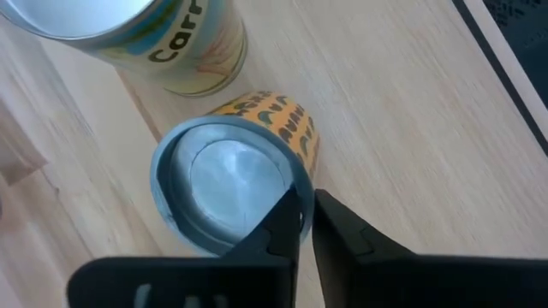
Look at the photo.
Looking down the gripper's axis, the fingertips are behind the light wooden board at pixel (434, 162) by 56 mm.
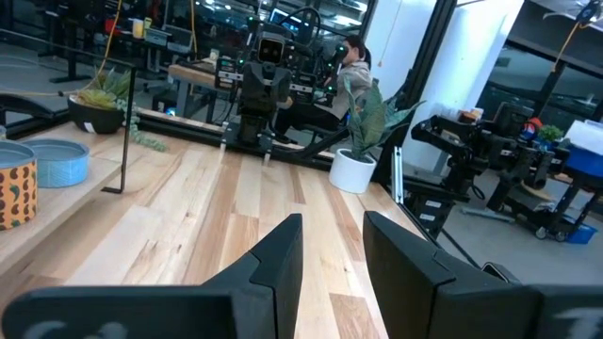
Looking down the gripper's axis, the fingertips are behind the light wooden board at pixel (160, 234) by 233 mm.
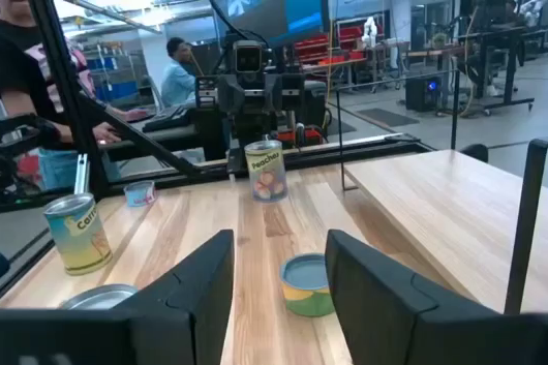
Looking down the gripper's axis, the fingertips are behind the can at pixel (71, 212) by 311 mm.
